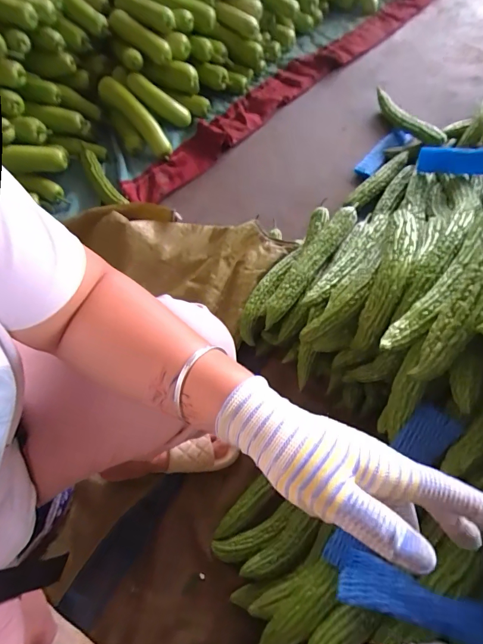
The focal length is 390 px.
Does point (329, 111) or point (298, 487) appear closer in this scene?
point (298, 487)

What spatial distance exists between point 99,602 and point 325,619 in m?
0.380

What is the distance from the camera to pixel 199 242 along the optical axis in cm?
90.6

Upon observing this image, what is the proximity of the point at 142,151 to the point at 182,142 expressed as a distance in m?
0.121

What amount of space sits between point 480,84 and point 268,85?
2.226 feet

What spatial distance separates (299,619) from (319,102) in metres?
1.267

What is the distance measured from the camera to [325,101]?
118.3cm

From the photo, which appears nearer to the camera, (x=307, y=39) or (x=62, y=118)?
(x=62, y=118)

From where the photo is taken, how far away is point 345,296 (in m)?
0.575

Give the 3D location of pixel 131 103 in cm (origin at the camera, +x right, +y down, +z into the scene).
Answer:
(-30.1, -59.7, 105.8)

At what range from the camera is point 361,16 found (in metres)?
1.391

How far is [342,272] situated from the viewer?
65.6 cm

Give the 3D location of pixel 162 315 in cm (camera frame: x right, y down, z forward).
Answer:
(-6.6, -0.6, 32.6)

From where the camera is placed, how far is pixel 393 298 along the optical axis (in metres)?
0.543

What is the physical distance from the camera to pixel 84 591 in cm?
64.6

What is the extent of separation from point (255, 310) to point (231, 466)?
291 millimetres

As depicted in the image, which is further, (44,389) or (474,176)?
(474,176)

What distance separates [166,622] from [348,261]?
2.139 ft

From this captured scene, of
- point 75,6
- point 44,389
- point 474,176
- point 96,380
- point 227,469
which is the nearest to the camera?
point 96,380

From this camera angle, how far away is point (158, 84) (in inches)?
43.33

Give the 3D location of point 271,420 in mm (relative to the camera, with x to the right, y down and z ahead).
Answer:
(20, 64, 257)

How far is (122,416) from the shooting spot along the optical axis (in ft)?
1.422

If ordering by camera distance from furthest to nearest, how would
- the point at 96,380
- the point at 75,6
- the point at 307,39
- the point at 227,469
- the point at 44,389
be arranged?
1. the point at 307,39
2. the point at 75,6
3. the point at 227,469
4. the point at 44,389
5. the point at 96,380
